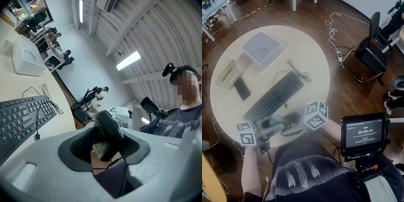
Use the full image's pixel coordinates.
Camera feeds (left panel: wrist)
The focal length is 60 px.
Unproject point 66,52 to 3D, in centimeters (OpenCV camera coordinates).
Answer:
(-144.1, -195.5, 181.7)

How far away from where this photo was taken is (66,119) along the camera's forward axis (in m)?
0.36

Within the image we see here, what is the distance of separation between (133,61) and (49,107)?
6.117 ft

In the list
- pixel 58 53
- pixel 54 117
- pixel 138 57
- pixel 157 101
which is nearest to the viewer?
pixel 54 117

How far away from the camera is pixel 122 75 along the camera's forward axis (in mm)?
3004

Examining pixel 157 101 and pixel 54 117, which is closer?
pixel 54 117

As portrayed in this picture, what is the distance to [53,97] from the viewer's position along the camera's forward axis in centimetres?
36.8

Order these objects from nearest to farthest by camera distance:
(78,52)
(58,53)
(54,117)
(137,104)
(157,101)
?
(54,117) < (58,53) < (157,101) < (78,52) < (137,104)

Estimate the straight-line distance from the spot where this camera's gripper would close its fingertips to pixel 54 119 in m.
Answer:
0.31

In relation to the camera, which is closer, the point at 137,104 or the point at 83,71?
the point at 83,71

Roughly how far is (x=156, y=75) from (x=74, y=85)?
3.26m

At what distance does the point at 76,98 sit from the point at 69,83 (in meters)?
0.81

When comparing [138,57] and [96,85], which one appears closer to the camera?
[138,57]

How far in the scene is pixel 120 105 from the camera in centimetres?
336.6

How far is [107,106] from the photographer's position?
10.578 ft

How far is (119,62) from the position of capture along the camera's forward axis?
2630 millimetres

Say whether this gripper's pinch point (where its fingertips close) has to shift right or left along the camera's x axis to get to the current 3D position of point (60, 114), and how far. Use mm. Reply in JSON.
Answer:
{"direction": "left", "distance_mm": 271}

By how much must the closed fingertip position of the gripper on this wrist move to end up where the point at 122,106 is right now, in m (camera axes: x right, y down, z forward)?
(1.253, 0.246, 3.276)

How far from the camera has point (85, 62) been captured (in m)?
2.59

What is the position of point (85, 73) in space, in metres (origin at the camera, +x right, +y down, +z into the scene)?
(-0.765, -1.345, 2.699)

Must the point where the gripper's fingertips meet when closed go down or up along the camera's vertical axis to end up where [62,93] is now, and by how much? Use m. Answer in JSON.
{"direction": "up", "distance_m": 0.125}

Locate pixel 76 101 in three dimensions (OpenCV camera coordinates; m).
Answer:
(-1.215, 0.013, 2.893)

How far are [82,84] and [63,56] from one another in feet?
4.87

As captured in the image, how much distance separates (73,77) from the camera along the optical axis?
2.65 metres

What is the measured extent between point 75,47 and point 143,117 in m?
5.80

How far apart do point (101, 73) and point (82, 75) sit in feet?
3.01

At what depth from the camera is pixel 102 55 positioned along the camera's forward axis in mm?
2625
